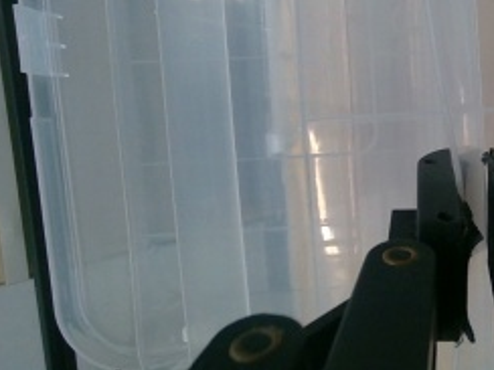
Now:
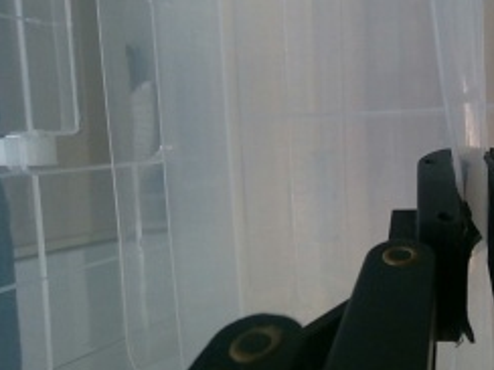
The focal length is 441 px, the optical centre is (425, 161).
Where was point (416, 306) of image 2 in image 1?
on the gripper
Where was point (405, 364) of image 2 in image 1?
on the gripper
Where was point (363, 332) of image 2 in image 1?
on the gripper
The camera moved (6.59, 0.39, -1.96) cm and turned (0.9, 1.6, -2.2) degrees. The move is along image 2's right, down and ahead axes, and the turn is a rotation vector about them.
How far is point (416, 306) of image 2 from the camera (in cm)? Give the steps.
In image 1: it moves with the camera, so can't triangulate
Depth by eye ≈ 6.2 cm
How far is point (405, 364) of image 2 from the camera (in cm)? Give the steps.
In image 1: it moves with the camera, so can't triangulate
Depth by eye ≈ 5.2 cm
